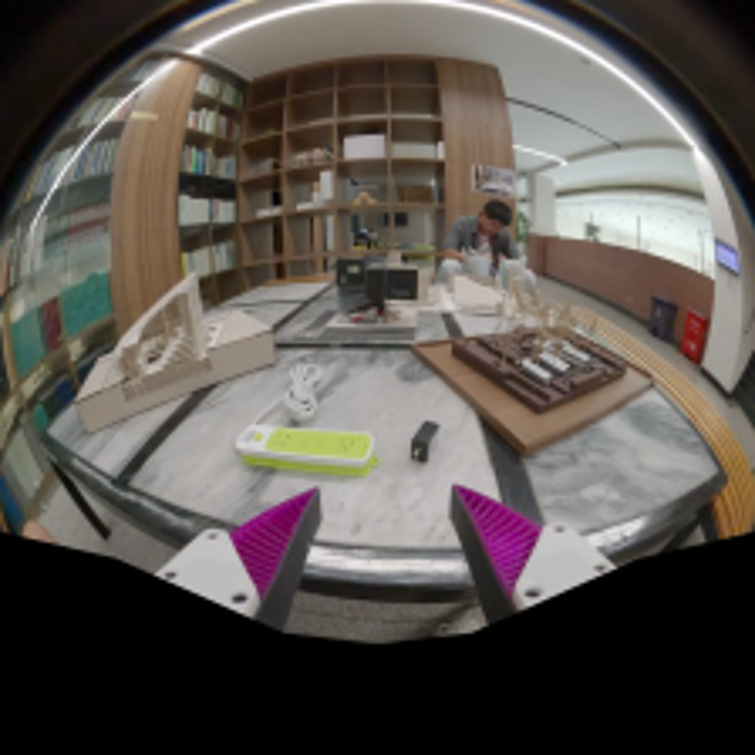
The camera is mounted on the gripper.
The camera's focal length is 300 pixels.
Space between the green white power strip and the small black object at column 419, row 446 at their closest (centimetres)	4.7
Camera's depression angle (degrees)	28
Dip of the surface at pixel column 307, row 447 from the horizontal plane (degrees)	2
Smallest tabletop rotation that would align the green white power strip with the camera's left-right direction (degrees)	4
